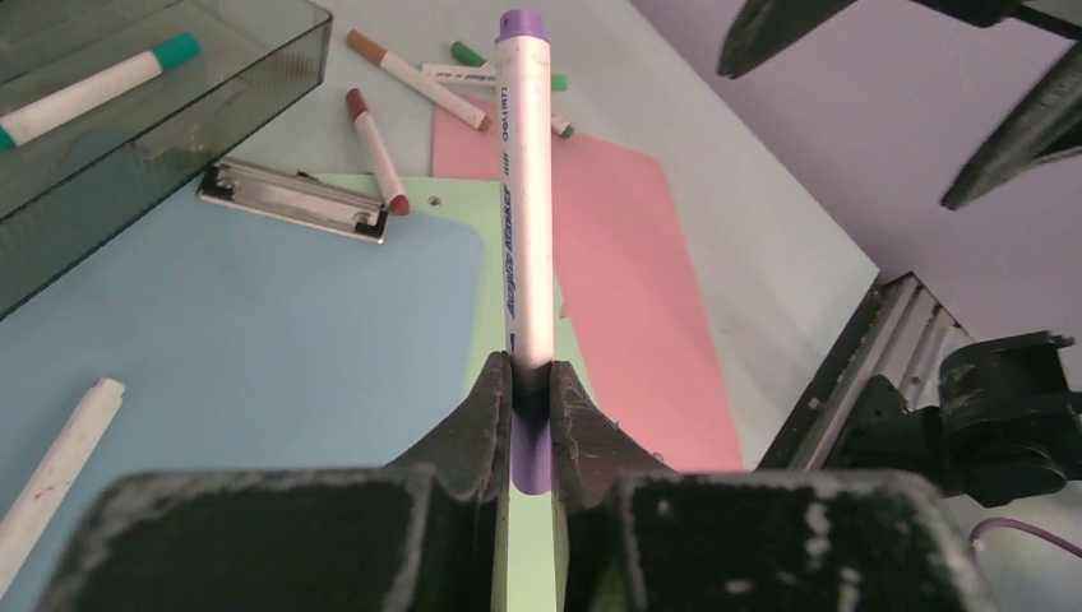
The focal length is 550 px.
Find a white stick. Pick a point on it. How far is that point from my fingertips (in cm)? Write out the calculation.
Where the fingertips would meet: pixel (538, 373), depth ≈ 14.9 cm
White stick: pixel (523, 73), depth ≈ 12.5 cm
Ahead = object depth − fingertip depth = 12.5 − 14.9 = -2.4 cm
Right of the fingertips ≈ -0.3 cm
Down from the fingertips ≈ -7.1 cm
Total distance = √(ahead² + right² + down²) = √((-2.4)² + (-0.3)² + (-7.1)²) = 7.5 cm
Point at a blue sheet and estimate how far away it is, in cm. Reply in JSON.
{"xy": [280, 332], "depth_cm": 27.5}
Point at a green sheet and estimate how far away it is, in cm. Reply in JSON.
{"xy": [448, 198], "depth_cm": 36.0}
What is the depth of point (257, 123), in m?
0.323
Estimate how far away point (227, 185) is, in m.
0.295
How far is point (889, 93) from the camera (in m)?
0.574
